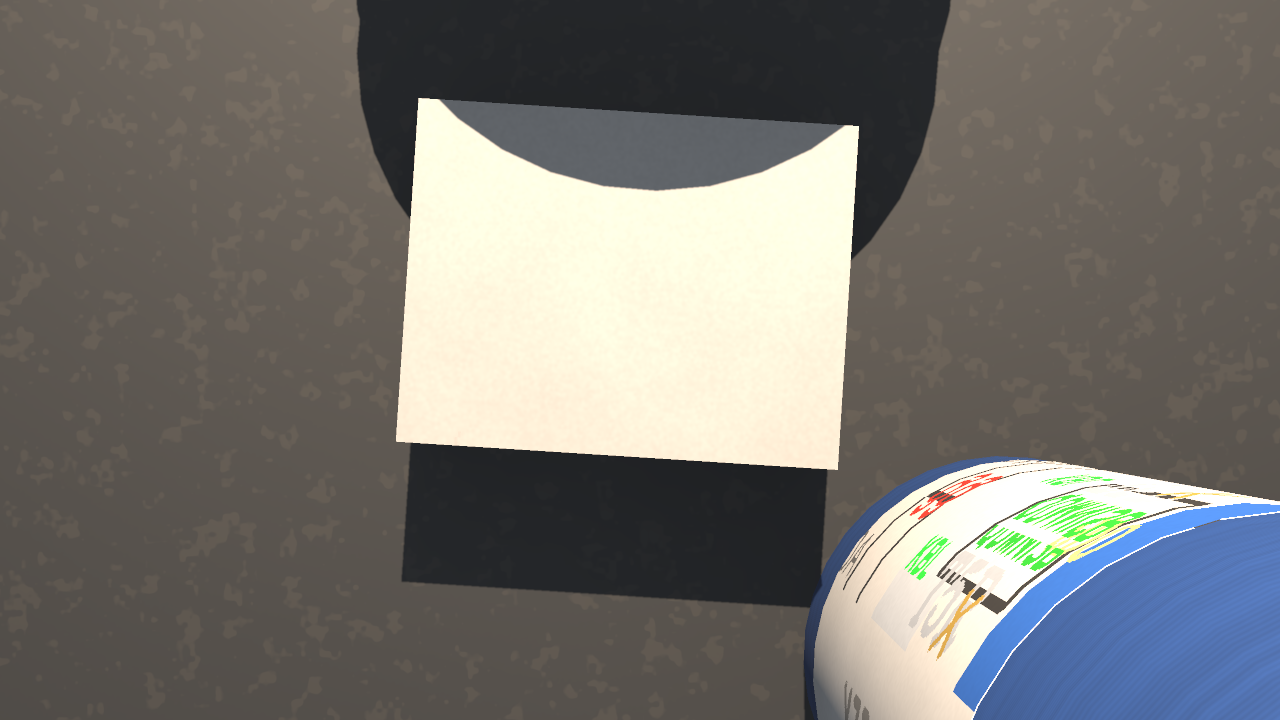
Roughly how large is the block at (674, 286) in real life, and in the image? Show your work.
Actual span ≈ 6.0 cm
Edges: (407, 269), (847, 298)
Span in the image = √((847 − 407)² + (298 − 269)²) = 441 px
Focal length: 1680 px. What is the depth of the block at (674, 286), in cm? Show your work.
Depth = focal length × actual span ÷ span in the image = 1680 × 6.0 ÷ 441 = 22.9 cm
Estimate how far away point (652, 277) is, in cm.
22.7
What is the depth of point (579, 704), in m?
0.255
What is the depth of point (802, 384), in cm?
22.7
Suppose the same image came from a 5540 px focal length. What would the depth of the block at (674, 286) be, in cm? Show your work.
Depth = focal length × actual span ÷ span in the image = 5540 × 6.0 ÷ 441 = 75.4 cm
